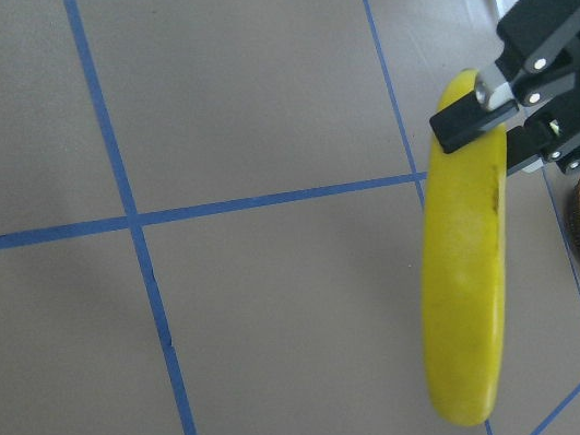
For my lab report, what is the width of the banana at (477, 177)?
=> 4.0 cm
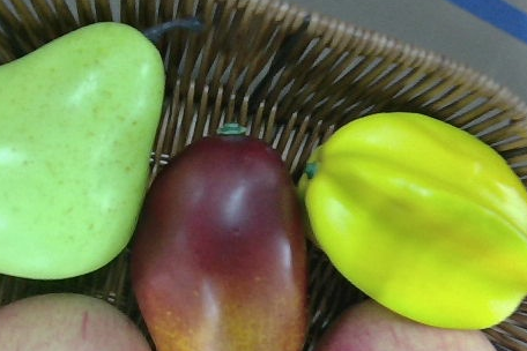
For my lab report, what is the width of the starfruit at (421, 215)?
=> 9.1 cm
